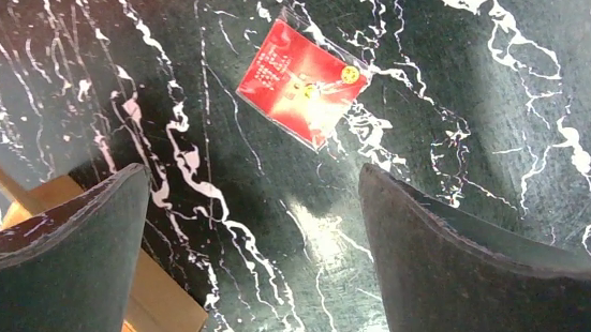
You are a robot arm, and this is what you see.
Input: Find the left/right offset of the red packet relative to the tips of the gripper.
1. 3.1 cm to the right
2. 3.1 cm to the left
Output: 1.
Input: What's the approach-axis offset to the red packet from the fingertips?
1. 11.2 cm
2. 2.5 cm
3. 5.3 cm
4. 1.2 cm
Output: 1.
